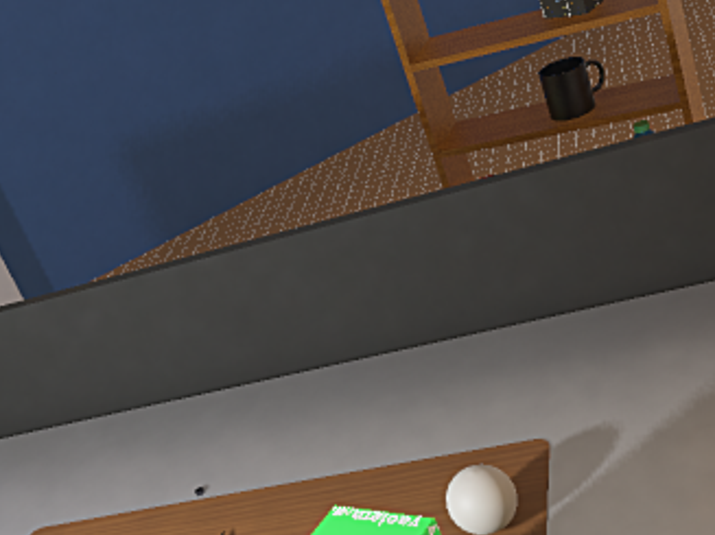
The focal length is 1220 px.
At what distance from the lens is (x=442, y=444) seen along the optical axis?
4.261ft

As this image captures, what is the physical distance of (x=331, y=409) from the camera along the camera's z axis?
1440 millimetres

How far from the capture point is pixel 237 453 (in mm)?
1422

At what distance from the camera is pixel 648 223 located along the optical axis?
140.7cm

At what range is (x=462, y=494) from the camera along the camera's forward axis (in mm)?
1111

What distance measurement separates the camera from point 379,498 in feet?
4.087
